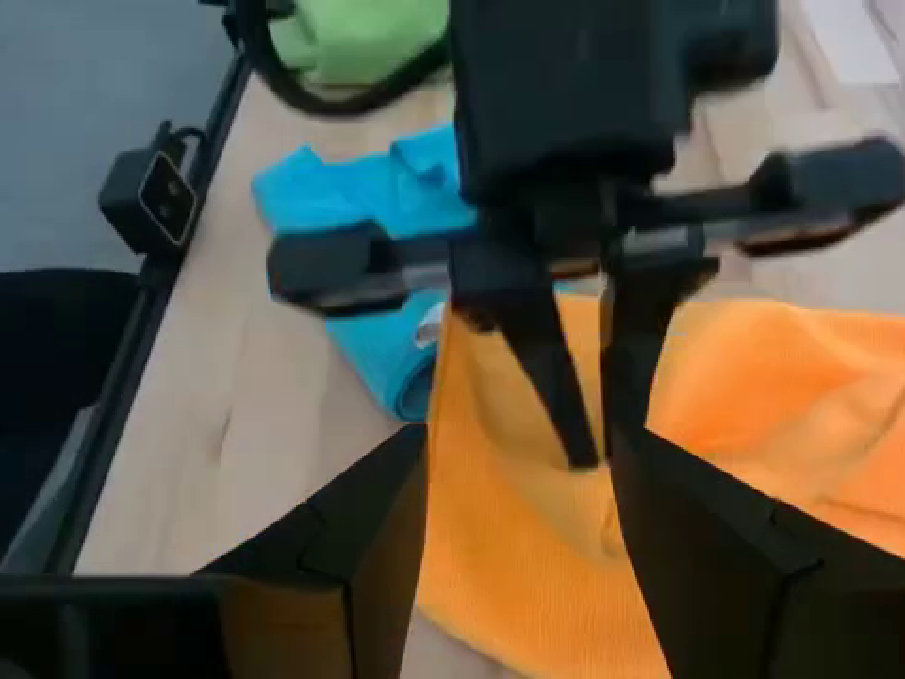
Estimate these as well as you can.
- What horizontal-and-vertical displacement aligns the gripper with the blue towel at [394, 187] (centimeters)? Format: JSON Use signs: + is right and down.
- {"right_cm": -6, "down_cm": -1}
- How far ahead of your fingertips is the blue towel, counting only the way the gripper faces (centimeters)? Format: JSON
- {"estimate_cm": 30}
